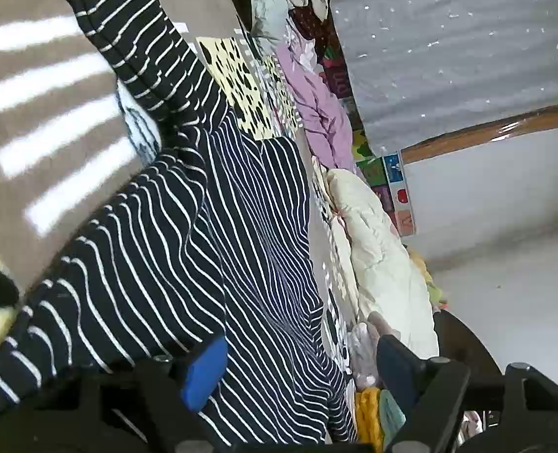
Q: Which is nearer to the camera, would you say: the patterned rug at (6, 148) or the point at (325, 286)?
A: The patterned rug at (6, 148).
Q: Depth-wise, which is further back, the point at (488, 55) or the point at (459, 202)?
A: The point at (459, 202).
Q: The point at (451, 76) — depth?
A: 1.57 m.
